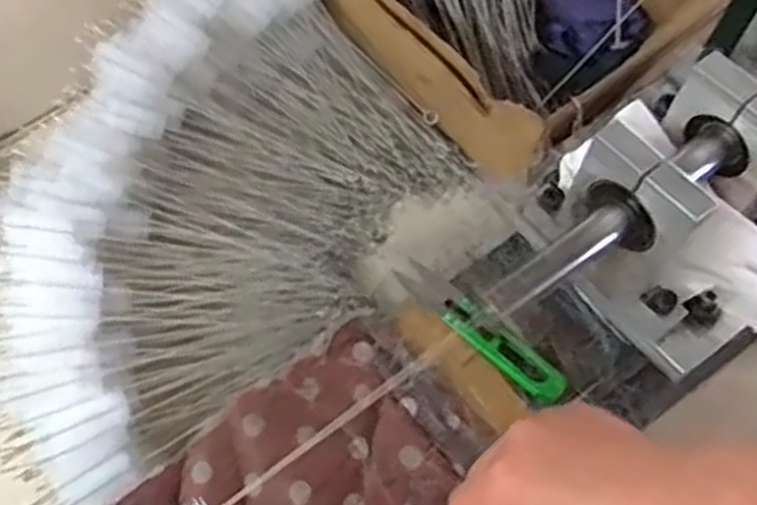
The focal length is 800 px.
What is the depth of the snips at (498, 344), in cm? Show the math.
Opposite edges: (448, 296), (561, 403)
True size ≈ 9.2 cm
Size in pixels = √((561 - 448)² + (403 - 296)²) = 156 px
Distance = focal length × true size / size in pixels = 800 × 9.2 / 156 = 47.2 cm
